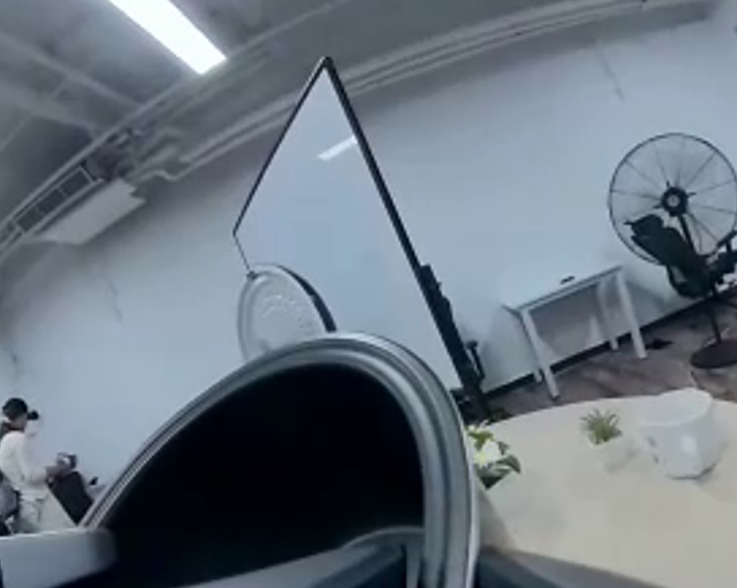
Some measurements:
When the point at column 93, row 247 and the point at column 730, row 283 are compared by distance to the camera, the closer is the point at column 730, row 283.
Of the pair the point at column 261, row 215 and the point at column 299, row 193, the one farther out is the point at column 261, row 215.
In camera coordinates, the point at column 426, row 74 has a depth of 3.32 m.
In the real scene, the point at column 426, row 74 and the point at column 296, row 126 are separated by 2.65 m, point to point.
